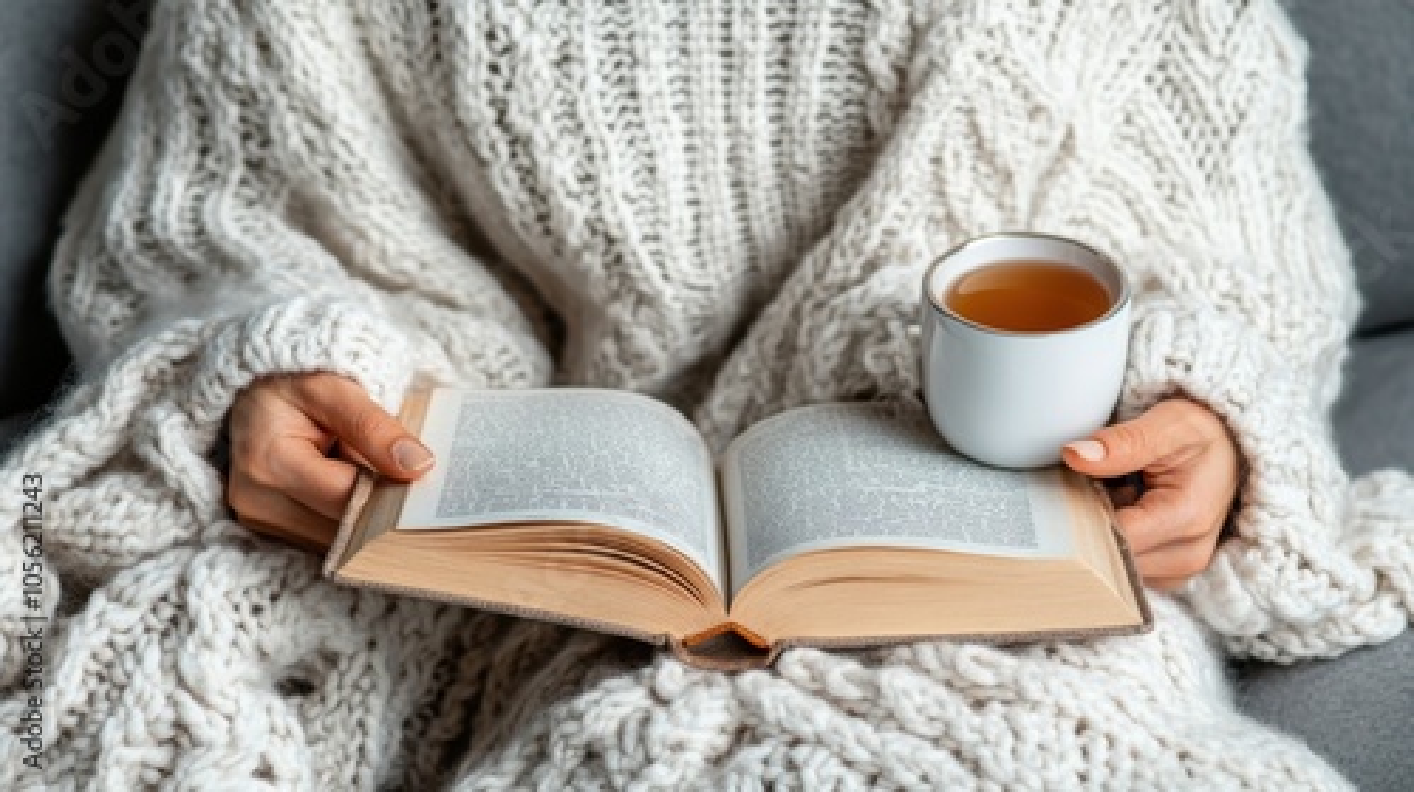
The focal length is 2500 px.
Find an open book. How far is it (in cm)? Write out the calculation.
Position in the image: (733, 530)
Edge pixels: (354, 496), (1129, 558)
Apparent size = √((1129 - 354)² + (558 - 496)²) = 777 px
Real size ≈ 28.3 cm
Depth = focal length · real size / apparent size = 2500 · 28.3 / 777 = 91.1 cm
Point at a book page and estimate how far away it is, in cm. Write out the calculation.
Position in the image: (878, 490)
Edge pixels: (722, 476), (1064, 504)
Apparent size = √((1064 - 722)² + (504 - 476)²) = 343 px
Real size ≈ 12.8 cm
Depth = focal length · real size / apparent size = 2500 · 12.8 / 343 = 93.3 cm
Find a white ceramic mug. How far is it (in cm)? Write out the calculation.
Position in the image: (1022, 366)
Edge pixels: (988, 462), (1059, 239)
Apparent size = √((1059 - 988)² + (462 - 239)²) = 234 px
Real size ≈ 8.5 cm
Depth = focal length · real size / apparent size = 2500 · 8.5 / 234 = 90.8 cm
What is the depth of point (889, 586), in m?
0.903
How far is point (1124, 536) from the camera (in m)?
0.923
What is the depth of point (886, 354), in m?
0.994
